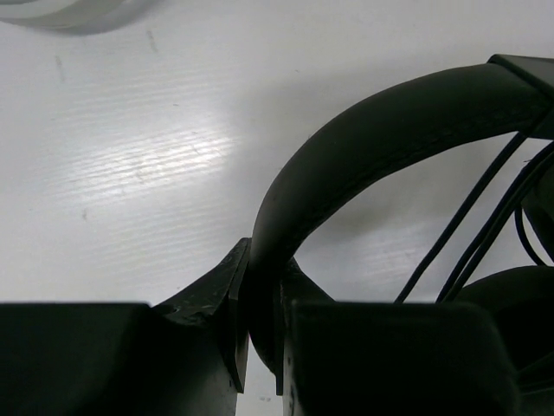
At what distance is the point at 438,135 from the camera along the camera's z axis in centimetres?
8.3

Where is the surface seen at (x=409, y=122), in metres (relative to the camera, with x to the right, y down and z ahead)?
(0.033, -0.022, 0.085)

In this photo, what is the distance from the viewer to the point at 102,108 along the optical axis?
0.234 m

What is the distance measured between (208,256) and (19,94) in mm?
170

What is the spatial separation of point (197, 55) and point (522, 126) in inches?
8.15

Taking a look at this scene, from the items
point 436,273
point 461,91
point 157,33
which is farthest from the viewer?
point 436,273

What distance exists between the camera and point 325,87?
242mm

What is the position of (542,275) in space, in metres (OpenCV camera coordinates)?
(0.123, 0.030, 0.156)

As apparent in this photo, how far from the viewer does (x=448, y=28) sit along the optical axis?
240mm

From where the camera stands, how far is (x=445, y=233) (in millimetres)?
273

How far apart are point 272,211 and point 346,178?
0.090 ft

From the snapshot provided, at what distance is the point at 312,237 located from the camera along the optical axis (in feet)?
0.872

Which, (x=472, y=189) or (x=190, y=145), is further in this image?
(x=472, y=189)

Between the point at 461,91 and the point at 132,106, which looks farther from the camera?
the point at 132,106

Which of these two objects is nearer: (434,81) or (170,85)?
(434,81)

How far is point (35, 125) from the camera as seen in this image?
233 mm

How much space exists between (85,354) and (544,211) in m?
0.145

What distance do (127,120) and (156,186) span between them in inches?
1.97

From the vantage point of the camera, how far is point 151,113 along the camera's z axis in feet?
0.778

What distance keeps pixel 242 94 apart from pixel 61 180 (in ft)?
0.473

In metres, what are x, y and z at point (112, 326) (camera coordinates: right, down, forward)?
(-0.016, 0.011, 0.034)

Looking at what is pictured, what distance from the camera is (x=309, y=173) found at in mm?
99

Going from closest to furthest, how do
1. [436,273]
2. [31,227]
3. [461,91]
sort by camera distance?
[461,91] → [31,227] → [436,273]
